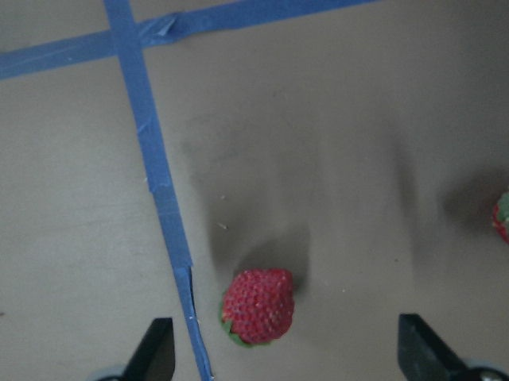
From the wrist camera view, how far is the strawberry near <257, 307> from the fingertips? Approx. 0.7 inches
